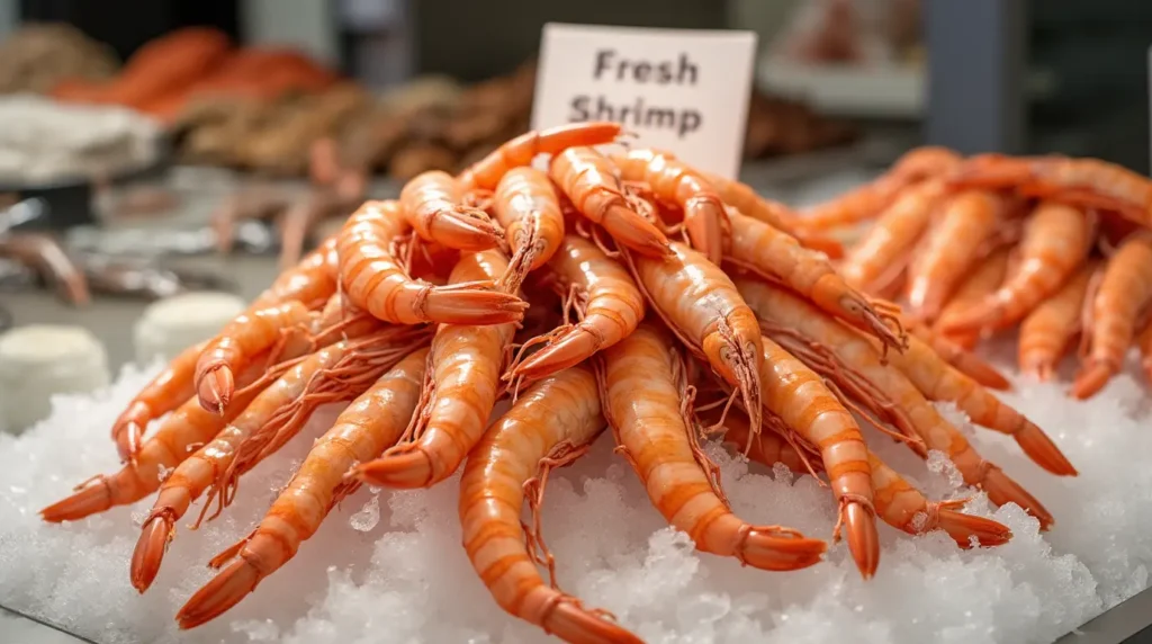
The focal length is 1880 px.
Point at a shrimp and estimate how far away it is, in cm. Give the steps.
Position in the image: (890, 388)
Endpoints: (739, 280), (1051, 525)
Apparent size = sqrt((1051 - 739)^2 + (525 - 280)^2) = 397 px
Physical size ≈ 14.4 cm
Depth = focal length * physical size / apparent size = 1880 * 14.4 / 397 = 68.2 cm
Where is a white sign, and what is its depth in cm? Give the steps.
Position in the image: (653, 88)
Endpoints: (539, 64), (747, 106)
Apparent size = sqrt((747 - 539)^2 + (106 - 64)^2) = 212 px
Physical size ≈ 9.5 cm
Depth = focal length * physical size / apparent size = 1880 * 9.5 / 212 = 84.2 cm
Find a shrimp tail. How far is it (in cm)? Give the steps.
Position in the image: (470, 305)
Endpoints: (414, 302), (527, 307)
Apparent size = sqrt((527 - 414)^2 + (307 - 302)^2) = 113 px
Physical size ≈ 3.7 cm
Depth = focal length * physical size / apparent size = 1880 * 3.7 / 113 = 61.6 cm
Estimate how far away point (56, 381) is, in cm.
84.5
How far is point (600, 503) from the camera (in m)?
0.64
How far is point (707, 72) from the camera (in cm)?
83.8
